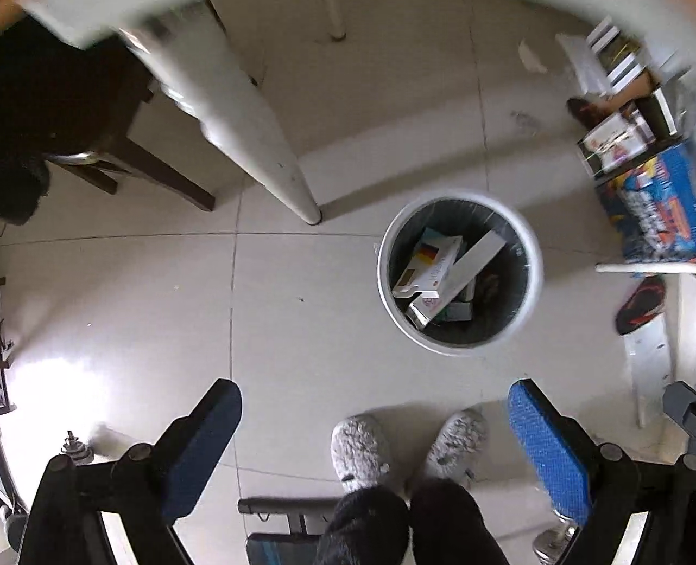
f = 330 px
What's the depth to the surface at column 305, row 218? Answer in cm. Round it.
About 65cm

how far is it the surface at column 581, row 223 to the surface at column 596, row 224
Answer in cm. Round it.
About 6cm

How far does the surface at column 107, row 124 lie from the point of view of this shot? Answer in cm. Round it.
About 35cm

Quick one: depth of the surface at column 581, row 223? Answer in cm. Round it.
About 69cm

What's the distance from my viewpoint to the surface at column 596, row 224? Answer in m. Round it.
About 0.69m

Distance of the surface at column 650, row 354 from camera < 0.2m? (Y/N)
N

